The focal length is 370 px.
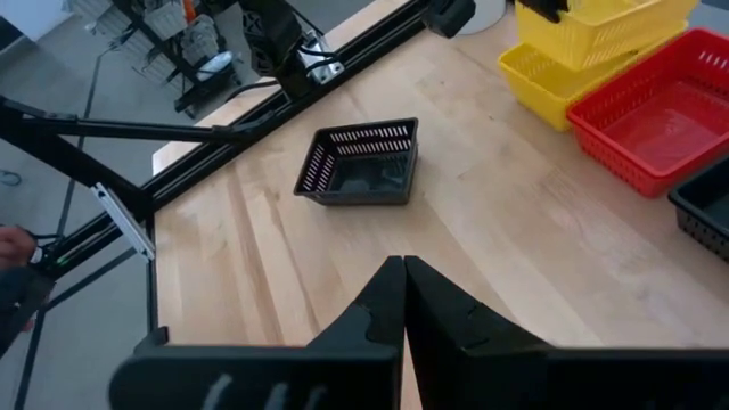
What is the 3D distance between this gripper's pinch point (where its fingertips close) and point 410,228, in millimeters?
339

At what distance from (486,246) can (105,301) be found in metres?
2.239

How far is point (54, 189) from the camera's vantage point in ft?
9.159

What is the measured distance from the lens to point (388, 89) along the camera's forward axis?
0.597 m

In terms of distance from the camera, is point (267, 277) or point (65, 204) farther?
point (65, 204)

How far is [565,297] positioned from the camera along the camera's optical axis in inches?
13.42

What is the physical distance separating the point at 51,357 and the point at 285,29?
2.279 m

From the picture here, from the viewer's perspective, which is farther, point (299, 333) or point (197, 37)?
point (197, 37)

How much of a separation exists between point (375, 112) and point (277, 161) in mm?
180

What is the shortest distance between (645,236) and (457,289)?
1.156 feet

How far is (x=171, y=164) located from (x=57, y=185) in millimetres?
2897

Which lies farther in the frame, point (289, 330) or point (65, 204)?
point (65, 204)

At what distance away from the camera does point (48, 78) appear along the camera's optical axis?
13.520 ft

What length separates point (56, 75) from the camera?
4069 millimetres

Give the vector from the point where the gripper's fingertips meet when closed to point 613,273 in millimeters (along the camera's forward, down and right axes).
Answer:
(226, 42, 215)

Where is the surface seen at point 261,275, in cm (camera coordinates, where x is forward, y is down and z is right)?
(50.0, 9.1, -14.1)

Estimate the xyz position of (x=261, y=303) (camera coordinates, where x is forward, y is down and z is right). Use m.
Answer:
(0.475, 0.123, -0.134)

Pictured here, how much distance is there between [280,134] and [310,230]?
22.7 centimetres

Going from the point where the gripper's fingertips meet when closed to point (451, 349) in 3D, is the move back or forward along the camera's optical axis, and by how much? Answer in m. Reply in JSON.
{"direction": "back", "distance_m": 0.046}

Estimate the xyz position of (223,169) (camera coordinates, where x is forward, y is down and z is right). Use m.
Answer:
(0.664, -0.070, -0.255)

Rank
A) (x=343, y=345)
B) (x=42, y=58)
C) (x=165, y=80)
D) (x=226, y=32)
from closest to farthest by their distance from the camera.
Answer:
(x=343, y=345) → (x=165, y=80) → (x=226, y=32) → (x=42, y=58)

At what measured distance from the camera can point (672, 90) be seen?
0.395 meters

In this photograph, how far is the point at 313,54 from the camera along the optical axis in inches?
25.75

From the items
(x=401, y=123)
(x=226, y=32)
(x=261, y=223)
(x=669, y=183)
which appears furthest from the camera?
(x=226, y=32)

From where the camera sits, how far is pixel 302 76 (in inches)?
24.77

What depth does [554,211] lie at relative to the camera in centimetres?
38.7

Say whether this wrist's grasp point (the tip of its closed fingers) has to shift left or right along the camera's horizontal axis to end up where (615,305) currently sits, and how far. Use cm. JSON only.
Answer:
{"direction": "right", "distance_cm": 20.9}
